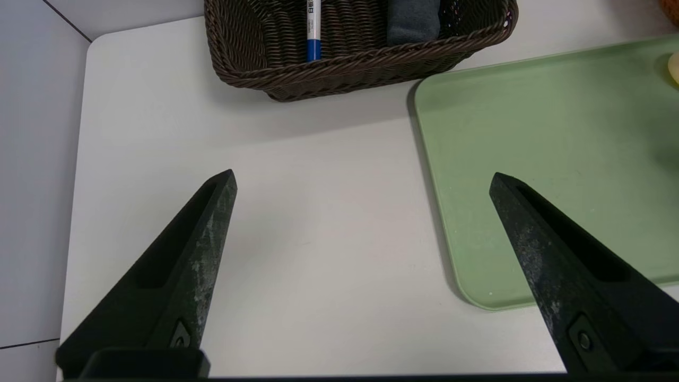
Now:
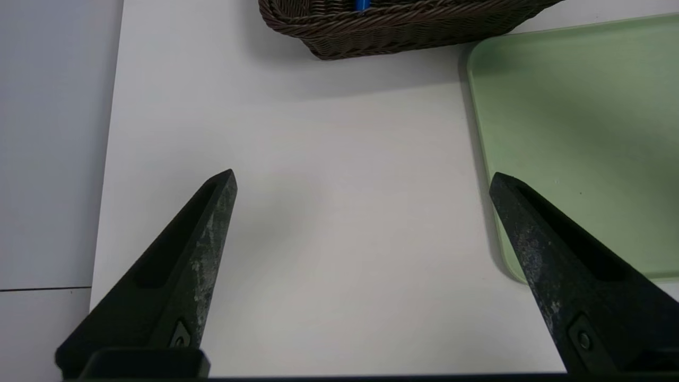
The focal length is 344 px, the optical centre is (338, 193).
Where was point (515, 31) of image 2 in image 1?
[455, 68]
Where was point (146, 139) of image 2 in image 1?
[113, 186]
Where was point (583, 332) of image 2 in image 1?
on the gripper
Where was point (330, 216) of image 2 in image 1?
[294, 251]
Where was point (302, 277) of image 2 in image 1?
[270, 312]
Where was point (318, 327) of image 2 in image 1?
[287, 359]
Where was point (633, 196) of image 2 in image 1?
[567, 214]
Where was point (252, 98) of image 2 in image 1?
[215, 141]
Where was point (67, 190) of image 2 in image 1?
[33, 243]
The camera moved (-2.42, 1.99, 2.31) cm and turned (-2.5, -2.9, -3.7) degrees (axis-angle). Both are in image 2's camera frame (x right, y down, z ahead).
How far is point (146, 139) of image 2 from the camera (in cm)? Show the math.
Match in image 1: (113, 186)
Lens distortion: small
With the camera's turn undone = (113, 186) rotated by (2.5, 2.9, 3.7) degrees = (138, 158)
Disparity in y = 158 - 139 = 19 px
Pixels from centre = 158 - 193 = -35 px
Depth = (focal length * move down - pixels from centre * move ahead) / disparity = (344 * 1.99 - (-35) * 2.31) / 19 = (684.56 - (-80.85)) / 19 = 765.41 / 19 = 40.3 cm
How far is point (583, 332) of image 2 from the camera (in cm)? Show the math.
Match in image 1: it moves with the camera, so can't triangulate
Depth by eye ≈ 7.7 cm
